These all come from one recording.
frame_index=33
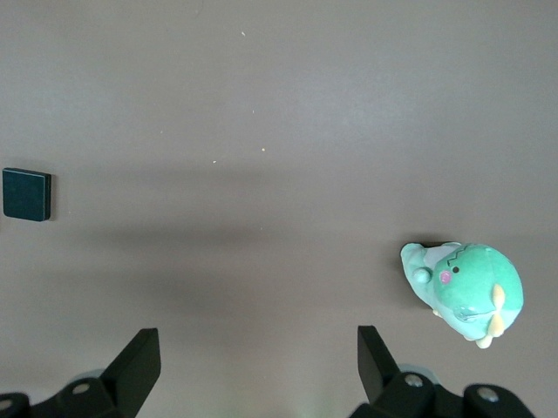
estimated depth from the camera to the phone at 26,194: 57 centimetres
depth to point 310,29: 51 centimetres
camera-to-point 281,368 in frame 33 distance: 64 centimetres
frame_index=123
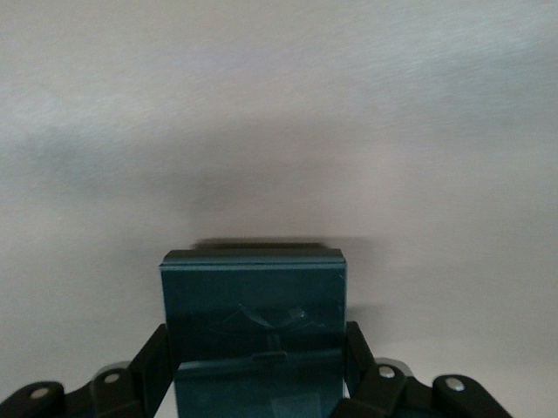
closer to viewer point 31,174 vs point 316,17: point 316,17
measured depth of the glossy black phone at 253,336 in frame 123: 13 centimetres
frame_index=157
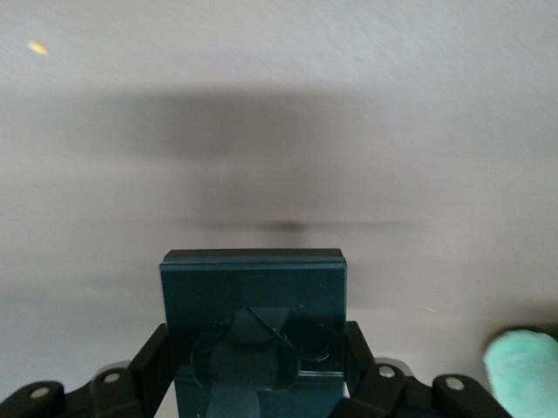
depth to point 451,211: 18 centimetres
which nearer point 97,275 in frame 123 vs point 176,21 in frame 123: point 176,21 in frame 123
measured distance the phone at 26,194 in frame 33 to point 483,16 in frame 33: 78 centimetres
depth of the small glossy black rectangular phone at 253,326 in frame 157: 14 centimetres
